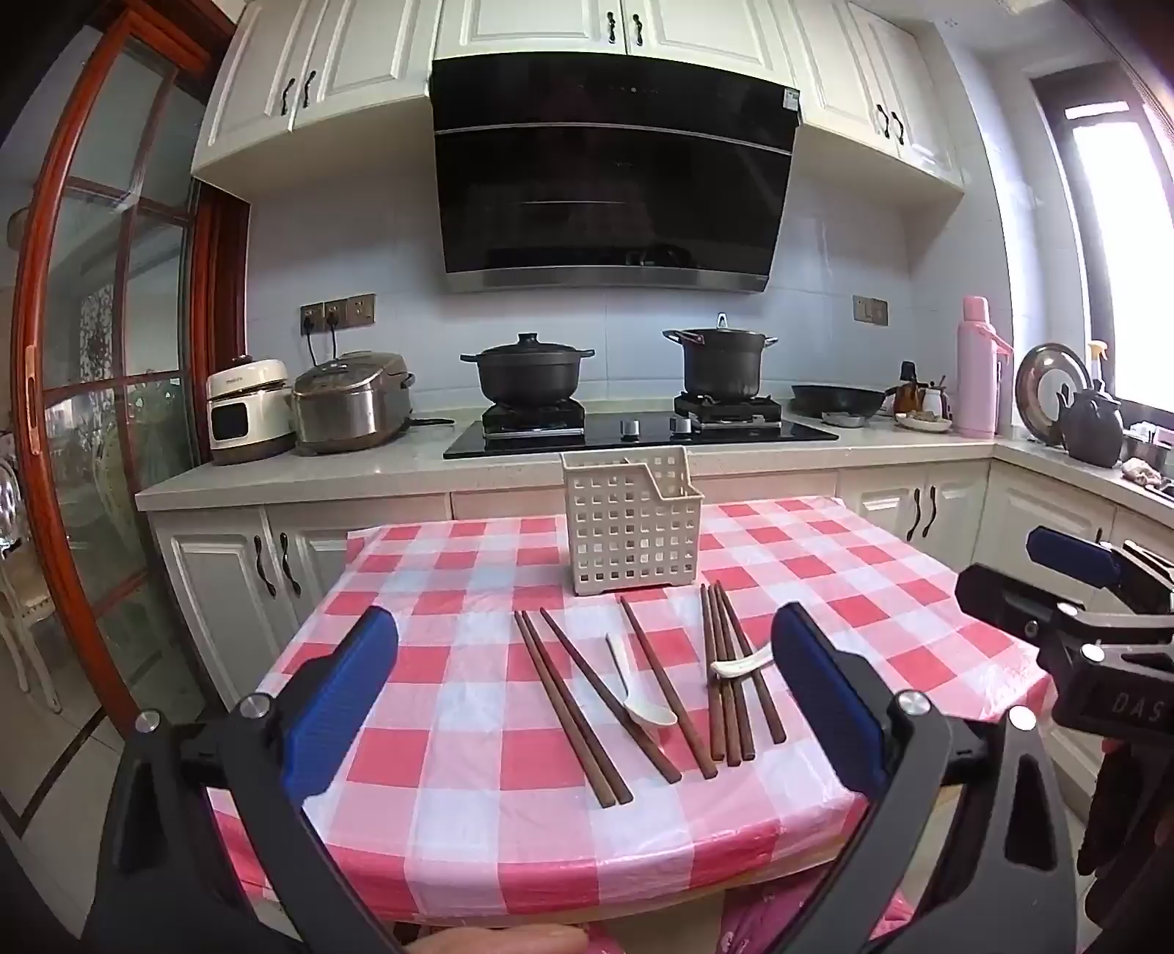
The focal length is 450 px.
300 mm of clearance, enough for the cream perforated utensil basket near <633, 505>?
Yes
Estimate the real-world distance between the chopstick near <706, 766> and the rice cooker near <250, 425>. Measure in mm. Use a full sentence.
A straight line from the chopstick near <706, 766> to the rice cooker near <250, 425> would be 1112 mm long.
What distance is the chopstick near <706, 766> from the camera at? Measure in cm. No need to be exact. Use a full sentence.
The camera is separated from the chopstick near <706, 766> by 25 cm.
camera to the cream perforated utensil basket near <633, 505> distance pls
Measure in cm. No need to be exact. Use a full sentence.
From the viewpoint of this photo, the cream perforated utensil basket near <633, 505> is 47 cm away.
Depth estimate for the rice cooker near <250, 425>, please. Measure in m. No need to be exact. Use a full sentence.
From where the picture was taken, the rice cooker near <250, 425> is about 0.86 m away.
